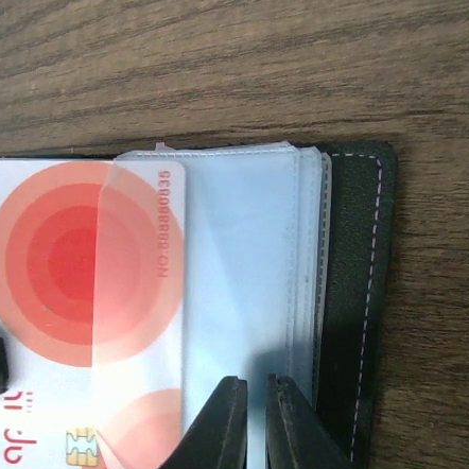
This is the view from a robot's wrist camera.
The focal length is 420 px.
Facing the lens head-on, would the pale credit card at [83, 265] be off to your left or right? right
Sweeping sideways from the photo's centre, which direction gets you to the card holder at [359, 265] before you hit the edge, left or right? right
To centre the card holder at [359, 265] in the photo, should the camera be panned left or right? right
